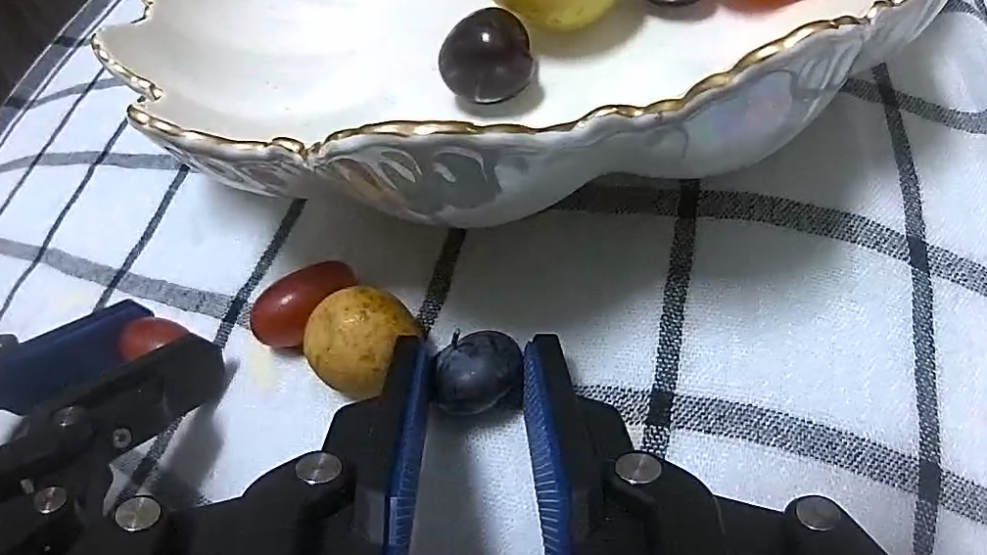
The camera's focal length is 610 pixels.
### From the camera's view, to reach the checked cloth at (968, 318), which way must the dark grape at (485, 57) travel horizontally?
Right.

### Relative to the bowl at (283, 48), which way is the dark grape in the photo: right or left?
Right.

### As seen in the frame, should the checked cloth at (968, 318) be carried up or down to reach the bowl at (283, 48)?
Up.

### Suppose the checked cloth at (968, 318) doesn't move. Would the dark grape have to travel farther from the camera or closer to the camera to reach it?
Closer.

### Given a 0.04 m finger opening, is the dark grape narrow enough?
Yep.

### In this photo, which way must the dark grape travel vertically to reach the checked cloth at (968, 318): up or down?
Down.

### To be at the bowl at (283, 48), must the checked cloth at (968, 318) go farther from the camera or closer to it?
Farther.

